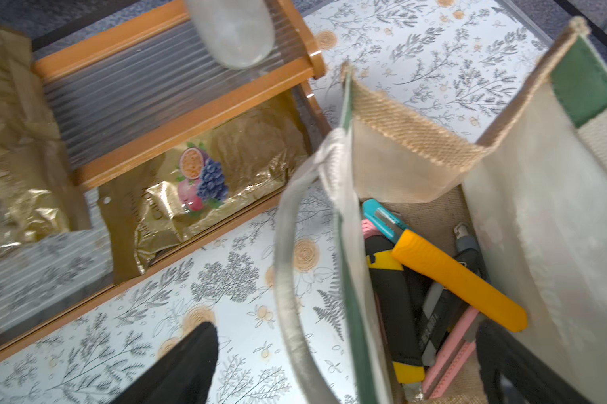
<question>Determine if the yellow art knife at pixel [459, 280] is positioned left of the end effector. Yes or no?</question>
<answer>No</answer>
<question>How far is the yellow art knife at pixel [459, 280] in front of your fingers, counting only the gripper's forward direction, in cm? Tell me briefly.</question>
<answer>Estimated 14.3 cm.</answer>
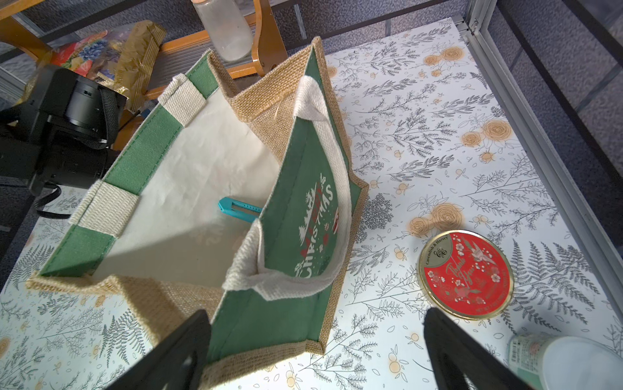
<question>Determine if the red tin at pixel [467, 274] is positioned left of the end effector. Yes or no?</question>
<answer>No</answer>
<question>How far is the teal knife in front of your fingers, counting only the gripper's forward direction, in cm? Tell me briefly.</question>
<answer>Estimated 21.5 cm.</answer>
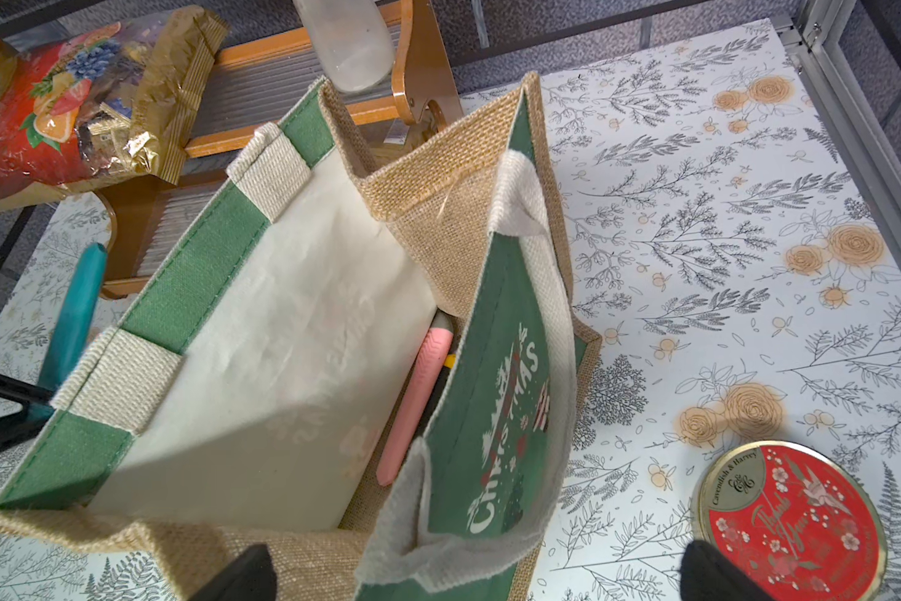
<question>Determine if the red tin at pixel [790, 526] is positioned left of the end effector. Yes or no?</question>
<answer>No</answer>
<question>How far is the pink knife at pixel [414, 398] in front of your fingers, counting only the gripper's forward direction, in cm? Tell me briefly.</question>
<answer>Estimated 25.4 cm.</answer>
